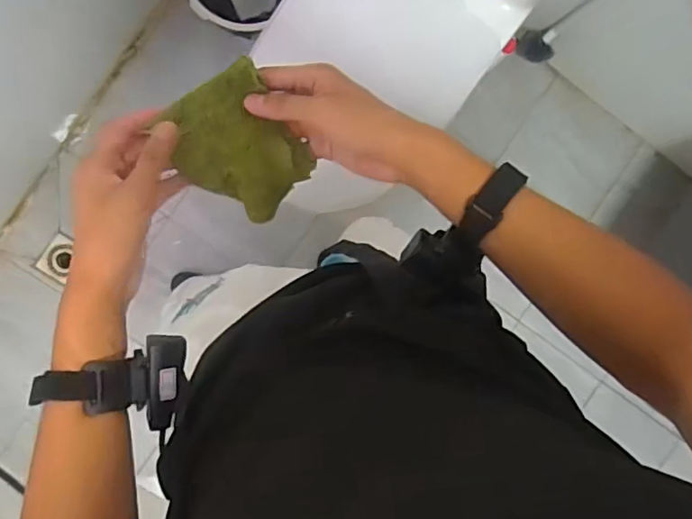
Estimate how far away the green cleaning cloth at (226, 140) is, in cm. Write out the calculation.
Edges: (188, 92), (273, 218)
True size ≈ 12.0 cm
Size in pixels = sqrt((273 - 188)^2 + (218 - 92)^2) = 152 px
Focal length ≈ 590 px
Depth = focal length * true size / size in pixels = 590 * 12.0 / 152 = 46.6 cm
